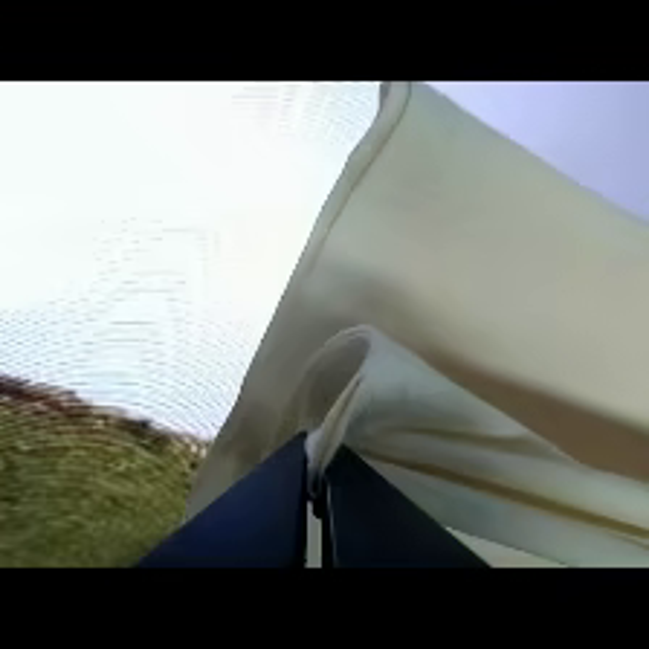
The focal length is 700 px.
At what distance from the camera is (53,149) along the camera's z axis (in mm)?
215

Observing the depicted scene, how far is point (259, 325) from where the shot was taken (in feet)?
0.795

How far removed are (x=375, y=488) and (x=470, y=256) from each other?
5.08 inches

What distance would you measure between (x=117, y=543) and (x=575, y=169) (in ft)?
0.720

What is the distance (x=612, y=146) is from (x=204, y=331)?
6.85 inches

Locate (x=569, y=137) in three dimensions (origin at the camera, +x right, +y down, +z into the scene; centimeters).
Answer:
(10.2, -7.6, 26.5)

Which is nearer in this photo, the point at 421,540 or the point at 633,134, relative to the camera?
the point at 421,540

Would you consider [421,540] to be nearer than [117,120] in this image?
Yes

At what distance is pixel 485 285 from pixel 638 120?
10.1 cm

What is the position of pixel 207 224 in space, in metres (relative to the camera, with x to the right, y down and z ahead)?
(-0.032, -0.037, 0.231)

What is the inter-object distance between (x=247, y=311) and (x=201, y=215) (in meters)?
0.036

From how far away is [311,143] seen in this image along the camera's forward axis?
0.237 meters

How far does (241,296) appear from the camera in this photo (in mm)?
238

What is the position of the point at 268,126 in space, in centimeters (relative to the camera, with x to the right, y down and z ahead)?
(-1.1, -7.0, 23.2)

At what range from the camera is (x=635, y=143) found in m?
0.274

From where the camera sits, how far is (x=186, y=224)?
230mm

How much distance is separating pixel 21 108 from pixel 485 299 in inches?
6.34

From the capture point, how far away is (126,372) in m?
0.233

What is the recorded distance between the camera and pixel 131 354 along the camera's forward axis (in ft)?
0.762

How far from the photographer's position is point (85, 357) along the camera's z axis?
0.229 meters

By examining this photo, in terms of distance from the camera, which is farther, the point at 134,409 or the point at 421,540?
the point at 134,409
